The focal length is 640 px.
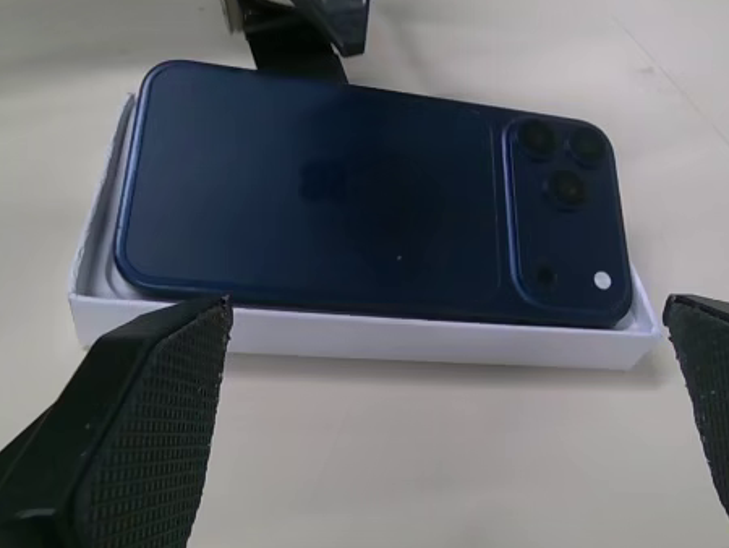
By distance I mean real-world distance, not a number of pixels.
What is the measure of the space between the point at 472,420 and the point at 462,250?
51 mm

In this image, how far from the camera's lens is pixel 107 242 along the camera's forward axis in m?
0.187

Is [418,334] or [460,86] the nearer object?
[418,334]

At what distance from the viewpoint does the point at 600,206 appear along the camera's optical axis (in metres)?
0.215

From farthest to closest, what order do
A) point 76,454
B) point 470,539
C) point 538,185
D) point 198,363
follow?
point 538,185 → point 470,539 → point 198,363 → point 76,454

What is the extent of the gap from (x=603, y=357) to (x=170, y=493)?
157 mm

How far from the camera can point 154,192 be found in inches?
7.33

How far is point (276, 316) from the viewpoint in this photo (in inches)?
6.85

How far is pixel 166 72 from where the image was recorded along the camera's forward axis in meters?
0.201

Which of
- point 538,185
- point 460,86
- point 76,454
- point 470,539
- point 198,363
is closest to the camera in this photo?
point 76,454

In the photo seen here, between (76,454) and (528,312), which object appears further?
(528,312)

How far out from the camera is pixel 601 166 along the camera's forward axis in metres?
0.223

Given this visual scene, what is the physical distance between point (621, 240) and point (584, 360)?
4.4 cm

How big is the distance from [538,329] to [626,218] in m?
0.095

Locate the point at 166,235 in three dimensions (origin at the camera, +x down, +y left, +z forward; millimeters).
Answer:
(-11, 55, 180)

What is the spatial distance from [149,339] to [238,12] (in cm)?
16.5

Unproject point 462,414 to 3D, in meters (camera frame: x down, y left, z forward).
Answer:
(0.040, -0.028, 0.184)

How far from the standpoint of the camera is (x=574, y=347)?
19.4 centimetres

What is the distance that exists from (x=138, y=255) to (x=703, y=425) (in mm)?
143

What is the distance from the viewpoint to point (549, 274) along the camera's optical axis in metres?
0.198

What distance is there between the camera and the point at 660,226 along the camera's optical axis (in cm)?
25.5

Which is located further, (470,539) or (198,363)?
(470,539)

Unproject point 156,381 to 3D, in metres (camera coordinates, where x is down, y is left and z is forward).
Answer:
(0.012, 0.023, 0.073)
